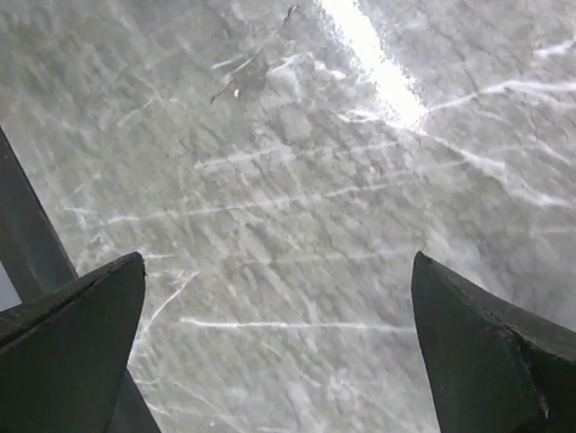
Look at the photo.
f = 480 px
Prompt: Give the depth of the point at (537, 284) relative to the camera. No need to be exact.
Response: 200 mm

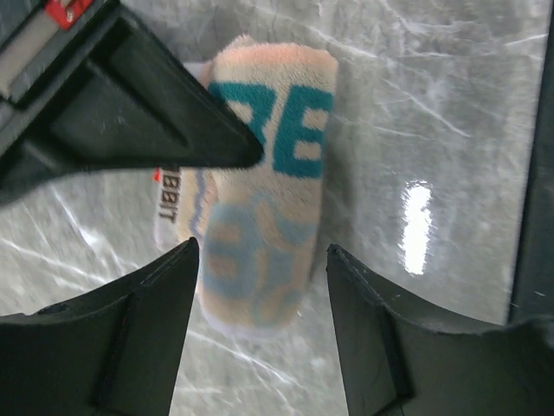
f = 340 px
Prompt: Give the depth of the point at (311, 22) relative to the camera. No need to be exact.
Response: 185 mm

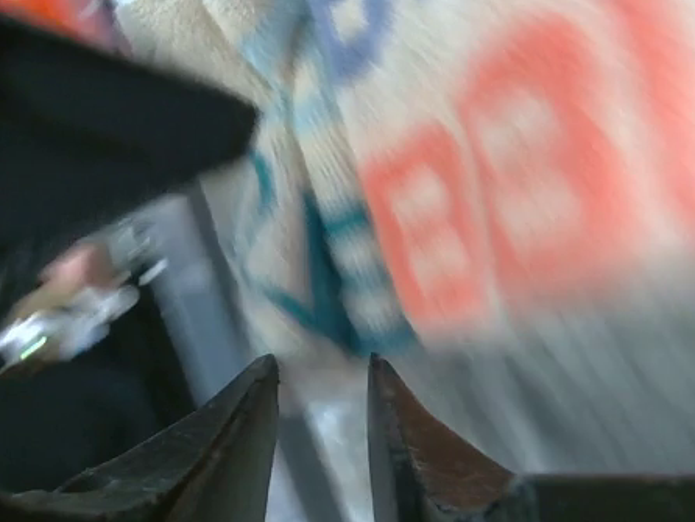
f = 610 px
Prompt: Give the depth of the point at (179, 454) relative to the camera. No need to be exact.
Response: 85 mm

